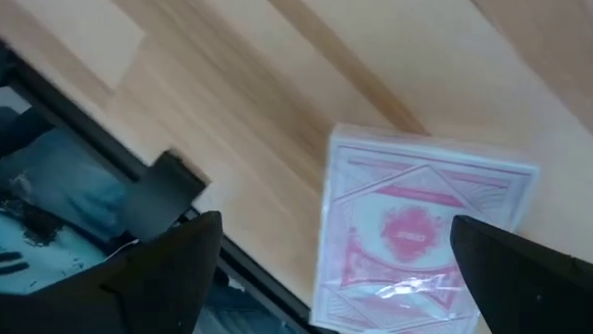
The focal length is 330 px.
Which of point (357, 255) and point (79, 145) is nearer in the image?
point (357, 255)

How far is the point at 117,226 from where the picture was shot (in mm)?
185

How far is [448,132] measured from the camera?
0.384ft

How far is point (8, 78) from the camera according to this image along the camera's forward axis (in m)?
0.159

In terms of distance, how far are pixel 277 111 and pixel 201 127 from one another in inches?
1.41

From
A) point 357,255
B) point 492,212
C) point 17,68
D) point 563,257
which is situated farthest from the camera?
point 17,68

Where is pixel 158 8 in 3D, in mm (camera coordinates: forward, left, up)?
(128, 52, 60)

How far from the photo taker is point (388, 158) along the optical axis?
10.6 cm

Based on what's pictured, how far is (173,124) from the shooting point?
14.8 cm

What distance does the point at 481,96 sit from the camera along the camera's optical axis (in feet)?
0.359

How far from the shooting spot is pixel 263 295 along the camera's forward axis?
0.175 meters

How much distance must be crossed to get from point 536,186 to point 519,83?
3.9cm

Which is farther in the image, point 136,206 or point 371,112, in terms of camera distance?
point 136,206

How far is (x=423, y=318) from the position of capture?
132 mm

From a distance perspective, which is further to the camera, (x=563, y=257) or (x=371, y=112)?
(x=371, y=112)

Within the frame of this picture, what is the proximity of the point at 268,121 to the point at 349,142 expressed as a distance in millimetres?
40

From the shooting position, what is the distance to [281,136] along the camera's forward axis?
13.6 centimetres

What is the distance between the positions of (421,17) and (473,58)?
0.070 feet

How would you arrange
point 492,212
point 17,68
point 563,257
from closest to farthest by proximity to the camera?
point 563,257 < point 492,212 < point 17,68

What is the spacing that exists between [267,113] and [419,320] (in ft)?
0.340

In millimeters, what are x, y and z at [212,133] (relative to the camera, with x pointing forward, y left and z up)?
(144, 36, 14)

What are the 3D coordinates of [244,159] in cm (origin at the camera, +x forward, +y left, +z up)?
(14.5, 2.2, 0.3)

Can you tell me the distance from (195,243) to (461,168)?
0.080 m
